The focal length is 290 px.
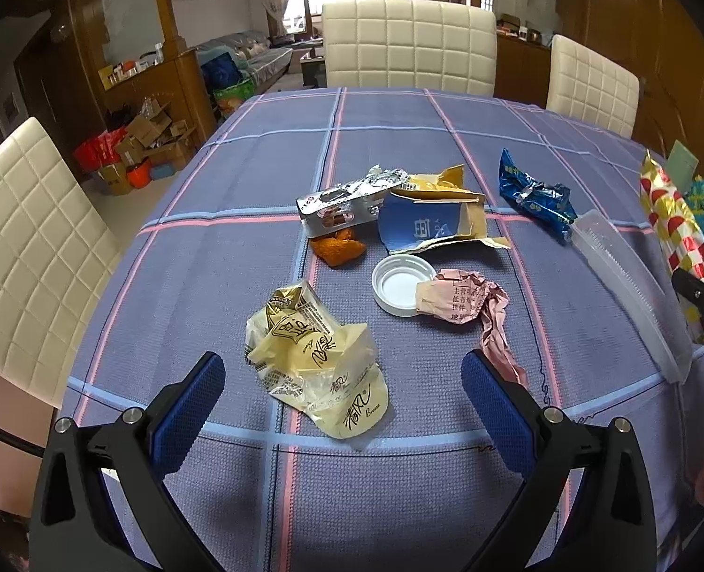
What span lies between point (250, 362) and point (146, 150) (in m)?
2.381

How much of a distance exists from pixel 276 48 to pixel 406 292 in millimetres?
5667

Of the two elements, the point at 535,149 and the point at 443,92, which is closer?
the point at 535,149

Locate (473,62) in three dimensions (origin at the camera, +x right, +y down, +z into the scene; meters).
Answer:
(0.282, -0.502, 0.468)

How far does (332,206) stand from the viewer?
16.9 cm

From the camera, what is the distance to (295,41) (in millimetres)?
3888

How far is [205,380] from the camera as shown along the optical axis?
9.1 cm

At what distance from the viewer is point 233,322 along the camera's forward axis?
0.560ft

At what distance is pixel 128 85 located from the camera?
4.282 ft

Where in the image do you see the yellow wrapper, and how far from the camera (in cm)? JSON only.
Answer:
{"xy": [316, 355], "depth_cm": 12.8}

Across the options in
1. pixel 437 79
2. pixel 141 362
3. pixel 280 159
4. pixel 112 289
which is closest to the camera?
pixel 141 362

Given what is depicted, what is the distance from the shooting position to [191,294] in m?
0.184

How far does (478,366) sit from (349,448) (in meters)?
0.075

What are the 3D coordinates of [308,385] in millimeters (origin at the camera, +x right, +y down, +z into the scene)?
(-20, 46, 128)

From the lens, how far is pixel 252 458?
0.122m

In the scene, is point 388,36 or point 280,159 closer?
point 280,159

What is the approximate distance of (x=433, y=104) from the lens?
1.264 feet

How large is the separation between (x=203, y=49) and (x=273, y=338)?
4221 millimetres
